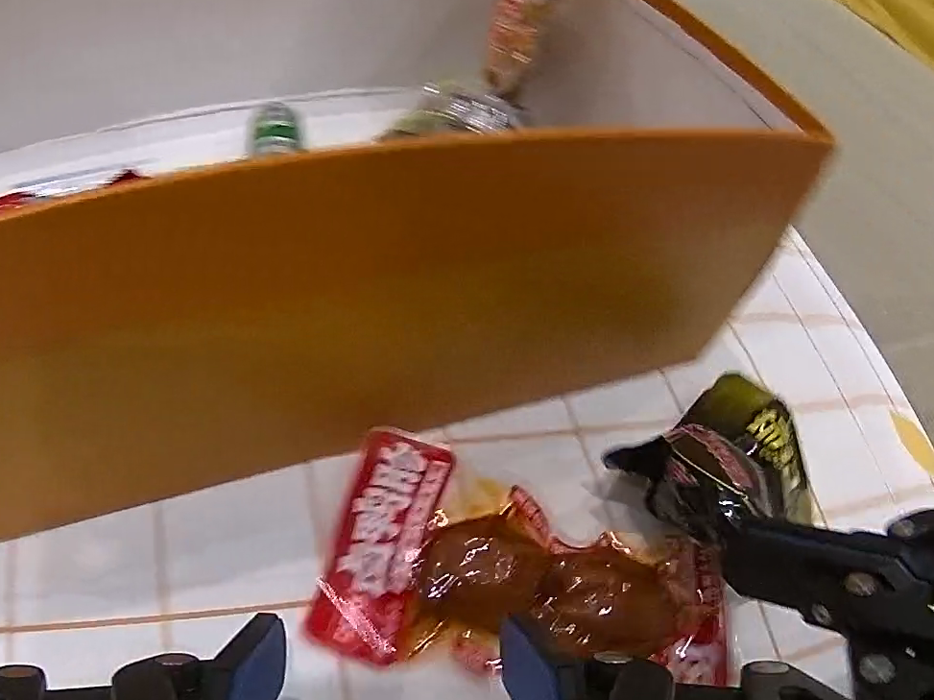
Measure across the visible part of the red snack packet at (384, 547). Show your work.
True size ≈ 6.6 cm
Edges: (348, 657), (420, 441)
Size in the image = √((420 − 348)² + (657 − 441)²) = 228 px
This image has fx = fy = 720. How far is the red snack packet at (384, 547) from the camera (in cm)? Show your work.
Depth = focal length × true size ÷ size in the image = 720 × 6.6 ÷ 228 = 20.8 cm
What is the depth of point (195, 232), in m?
0.132
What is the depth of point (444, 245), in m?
0.161
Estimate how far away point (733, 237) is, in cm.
20.4
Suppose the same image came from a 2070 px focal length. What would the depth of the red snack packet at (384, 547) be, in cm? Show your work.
Depth = focal length × true size ÷ size in the image = 2070 × 6.6 ÷ 228 = 59.9 cm
